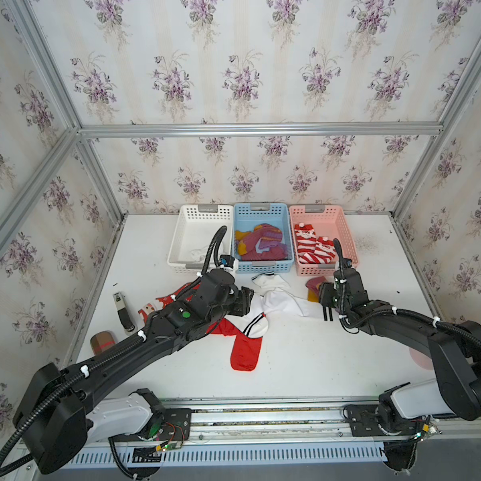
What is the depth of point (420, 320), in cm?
55.5
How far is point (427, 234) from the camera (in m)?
1.08
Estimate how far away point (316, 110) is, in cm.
95.6
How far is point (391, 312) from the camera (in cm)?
60.0
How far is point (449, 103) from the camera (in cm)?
91.6
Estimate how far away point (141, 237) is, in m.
1.20
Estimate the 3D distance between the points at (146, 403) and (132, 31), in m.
0.92
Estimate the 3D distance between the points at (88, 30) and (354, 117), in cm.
80.9
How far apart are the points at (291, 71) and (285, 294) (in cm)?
68.8
